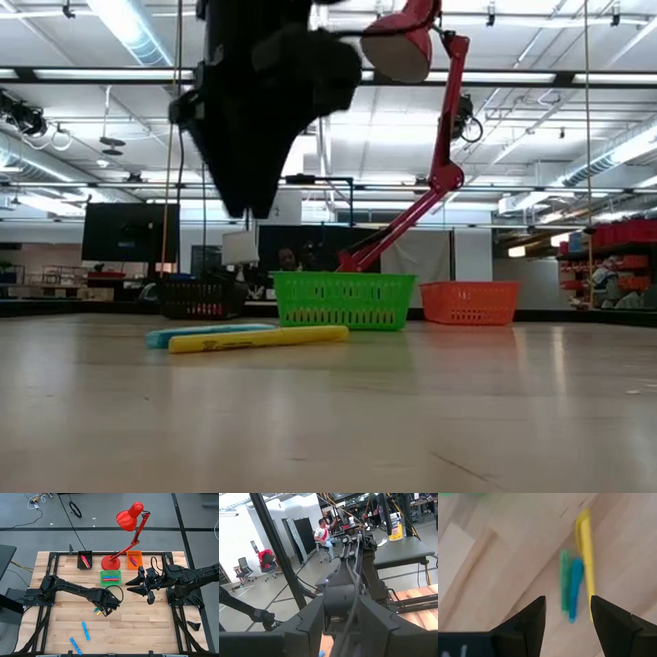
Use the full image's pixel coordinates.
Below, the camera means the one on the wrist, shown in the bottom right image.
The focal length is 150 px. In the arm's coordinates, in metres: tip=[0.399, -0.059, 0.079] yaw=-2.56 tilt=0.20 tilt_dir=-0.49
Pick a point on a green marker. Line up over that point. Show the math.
Green marker: at (564, 583)
Going straight down, the gripper lands at: (570, 581)
Error right in the image: about -0.008 m
Error up in the image: about -0.003 m
Image right, in the arm's axes = (cos(yaw), sin(yaw)) = (cos(-2.56), sin(-2.56)) = (-0.836, -0.549)
Image up, in the arm's axes = (-sin(yaw), cos(yaw)) = (0.549, -0.836)
Move = error right * image right + error up * image up = -0.008 * (-0.836, -0.549) + (-0.003) * (0.549, -0.836) = (0.005, 0.007) m
Goal = tip + move = (0.399, -0.059) + (0.005, 0.007) = (0.404, -0.052) m
Length of the move = sqrt(0.005^2 + 0.007^2) = 0.009 m
Lined up before moving (within 0.02 m)? 0.009 < 0.02, so yes
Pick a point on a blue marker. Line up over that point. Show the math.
Blue marker: at (575, 587)
Going straight down, the gripper lands at: (570, 581)
Error right in the image: about 0.007 m
Error up in the image: about -0.007 m
Image right, in the arm's axes = (cos(yaw), sin(yaw)) = (cos(-2.56), sin(-2.56)) = (-0.836, -0.549)
Image up, in the arm's axes = (-sin(yaw), cos(yaw)) = (0.549, -0.836)
Move = error right * image right + error up * image up = 0.007 * (-0.836, -0.549) + (-0.007) * (0.549, -0.836) = (-0.010, 0.002) m
Goal = tip + move = (0.399, -0.059) + (-0.010, 0.002) = (0.389, -0.057) m
Length of the move = sqrt((-0.010)^2 + 0.002^2) = 0.010 m
Lined up before moving (within 0.02 m)? 0.010 < 0.02, so yes
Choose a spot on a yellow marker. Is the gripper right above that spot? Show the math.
Yellow marker: at (585, 558)
Going straight down, the gripper lands at: (570, 581)
Error right in the image: about 0.017 m
Error up in the image: about 0.030 m
Image right, in the arm's axes = (cos(yaw), sin(yaw)) = (cos(-2.56), sin(-2.56)) = (-0.836, -0.549)
Image up, in the arm's axes = (-sin(yaw), cos(yaw)) = (0.549, -0.836)
Move = error right * image right + error up * image up = 0.017 * (-0.836, -0.549) + 0.030 * (0.549, -0.836) = (0.002, -0.034) m
Goal = tip + move = (0.399, -0.059) + (0.002, -0.034) = (0.401, -0.093) m
Length of the move = sqrt(0.002^2 + (-0.034)^2) = 0.034 m
Lined up (within 0.02 m)? 0.034 >= 0.02, so no
